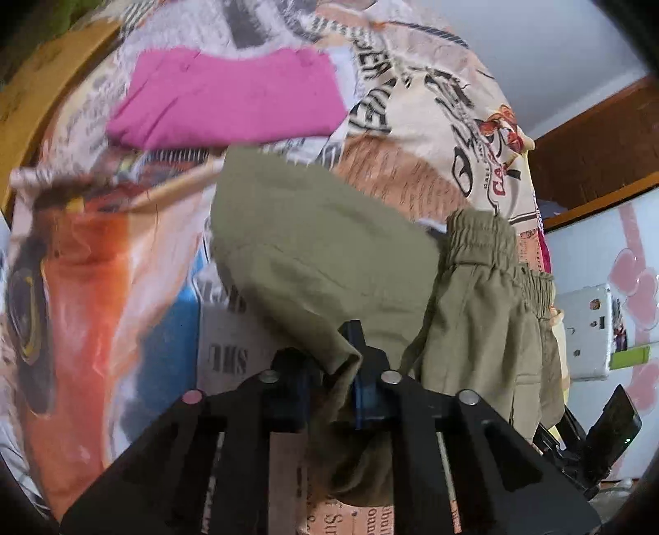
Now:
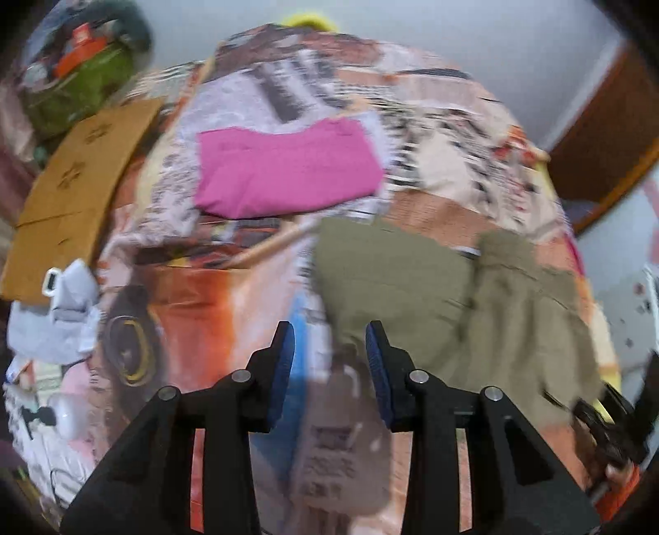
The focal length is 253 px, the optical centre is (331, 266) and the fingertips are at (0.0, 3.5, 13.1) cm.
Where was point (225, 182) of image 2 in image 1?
[144, 106]
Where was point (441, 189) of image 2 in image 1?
[411, 144]
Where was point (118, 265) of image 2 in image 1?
[21, 209]
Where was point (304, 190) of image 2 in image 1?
[240, 122]
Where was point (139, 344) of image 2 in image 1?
[30, 309]
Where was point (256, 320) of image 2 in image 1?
[148, 286]
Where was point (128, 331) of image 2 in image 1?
[26, 292]
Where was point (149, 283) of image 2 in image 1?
[47, 232]
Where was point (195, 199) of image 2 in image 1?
[107, 126]
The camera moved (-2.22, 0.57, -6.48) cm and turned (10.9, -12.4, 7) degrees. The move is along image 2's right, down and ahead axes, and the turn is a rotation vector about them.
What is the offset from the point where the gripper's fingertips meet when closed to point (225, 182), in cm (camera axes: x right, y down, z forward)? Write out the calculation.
Same point in image 1: (144, 106)
Lens distortion: too large to triangulate
Estimated depth ≈ 28.5 cm
Right of the camera ≈ -13.3 cm
Down from the camera ≈ -10.5 cm
Offset = (right, down, depth) − fingertips = (-13.3, -10.5, 28.5) − (0.0, 3.5, 13.1) = (-13.3, -14.0, 15.4) cm
Between the fingers? no
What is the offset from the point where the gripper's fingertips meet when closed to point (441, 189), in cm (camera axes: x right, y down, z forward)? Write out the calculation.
Same point in image 1: (411, 144)
Lens distortion: too large to triangulate
Estimated depth ≈ 28.2 cm
Right of the camera ≈ 13.6 cm
Down from the camera ≈ -9.4 cm
Offset = (right, down, depth) − fingertips = (13.6, -9.4, 28.2) − (0.0, 3.5, 13.1) = (13.6, -12.9, 15.1) cm
Between the fingers? no
